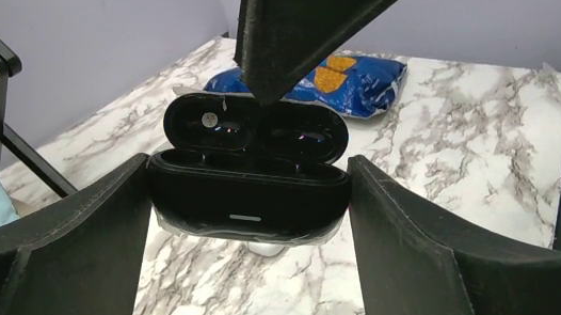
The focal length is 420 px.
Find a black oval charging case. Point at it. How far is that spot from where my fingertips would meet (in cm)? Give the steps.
Where the fingertips would meet: pixel (251, 166), depth ≈ 14.9 cm
Black oval charging case: pixel (249, 173), depth ≈ 12.9 cm
Ahead = object depth − fingertip depth = 12.9 − 14.9 = -2.0 cm
Right of the fingertips ≈ 0.0 cm
Down from the fingertips ≈ 0.0 cm
Total distance = √(ahead² + right² + down²) = √((-2.0)² + 0.0² + 0.0²) = 2.0 cm
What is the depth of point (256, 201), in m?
0.13
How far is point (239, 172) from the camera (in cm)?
13.0
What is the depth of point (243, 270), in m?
0.41
